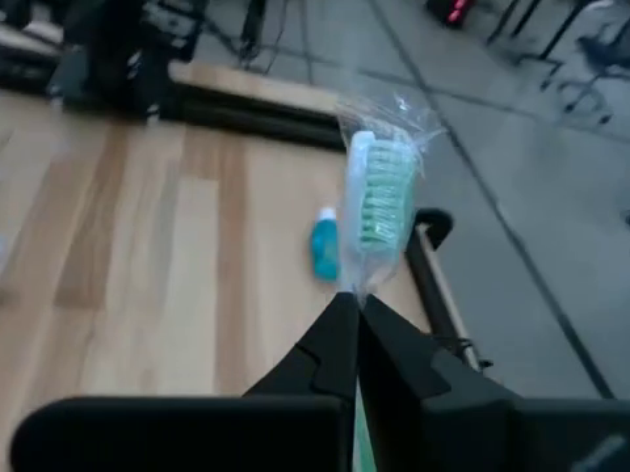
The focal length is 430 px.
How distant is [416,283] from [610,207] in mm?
2941

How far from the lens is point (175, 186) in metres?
0.48

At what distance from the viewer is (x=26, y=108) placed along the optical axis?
487mm

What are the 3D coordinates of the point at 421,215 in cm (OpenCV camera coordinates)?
(13.3, -2.5, 52.9)

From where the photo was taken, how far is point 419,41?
382.4 centimetres

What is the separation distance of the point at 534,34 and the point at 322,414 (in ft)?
18.27

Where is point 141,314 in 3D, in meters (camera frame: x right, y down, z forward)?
(-0.149, 0.067, 0.363)

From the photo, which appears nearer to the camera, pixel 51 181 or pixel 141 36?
pixel 51 181

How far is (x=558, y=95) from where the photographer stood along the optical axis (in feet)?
13.16

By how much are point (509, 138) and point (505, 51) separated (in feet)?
6.45

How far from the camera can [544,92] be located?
3.95m

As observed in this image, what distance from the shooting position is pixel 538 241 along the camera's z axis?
2.24 metres

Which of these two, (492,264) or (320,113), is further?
(492,264)

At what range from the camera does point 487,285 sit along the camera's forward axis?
1878 mm

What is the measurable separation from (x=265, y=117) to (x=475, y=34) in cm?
473.7

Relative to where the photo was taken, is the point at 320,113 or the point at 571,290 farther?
the point at 571,290

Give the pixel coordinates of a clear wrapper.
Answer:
(377, 197)

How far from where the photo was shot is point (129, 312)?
0.36 m
